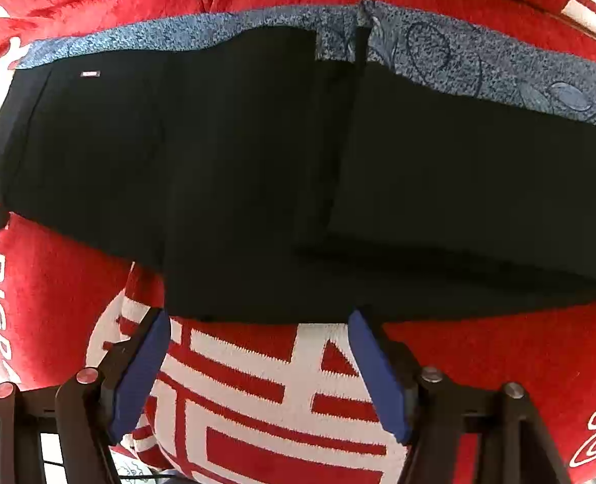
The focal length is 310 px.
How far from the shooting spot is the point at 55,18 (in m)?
0.235

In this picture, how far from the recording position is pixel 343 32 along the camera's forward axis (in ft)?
0.508

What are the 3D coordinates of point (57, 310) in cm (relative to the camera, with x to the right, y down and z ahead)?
(-20.8, 6.4, 21.1)

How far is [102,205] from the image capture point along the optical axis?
0.196 meters

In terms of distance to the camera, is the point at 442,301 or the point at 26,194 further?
the point at 26,194

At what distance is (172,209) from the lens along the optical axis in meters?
0.187

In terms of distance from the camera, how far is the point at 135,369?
0.078m

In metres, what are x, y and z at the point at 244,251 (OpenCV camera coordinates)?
(-0.031, 0.006, 0.178)

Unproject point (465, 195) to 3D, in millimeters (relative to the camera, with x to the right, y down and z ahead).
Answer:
(87, -23, 144)

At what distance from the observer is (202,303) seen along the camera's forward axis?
0.584 feet

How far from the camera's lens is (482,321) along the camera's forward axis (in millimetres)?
162

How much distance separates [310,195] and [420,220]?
2.32 inches

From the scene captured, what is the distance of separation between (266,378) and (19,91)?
0.383 metres

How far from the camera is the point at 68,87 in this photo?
208 millimetres

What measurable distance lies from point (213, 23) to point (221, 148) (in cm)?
11.3

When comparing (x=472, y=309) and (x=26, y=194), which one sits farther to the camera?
(x=26, y=194)

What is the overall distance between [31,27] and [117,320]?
430 millimetres

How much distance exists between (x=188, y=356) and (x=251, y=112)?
166 millimetres

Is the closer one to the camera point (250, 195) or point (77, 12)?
point (250, 195)

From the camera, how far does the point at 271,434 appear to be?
0.578ft

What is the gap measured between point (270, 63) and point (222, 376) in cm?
20.3
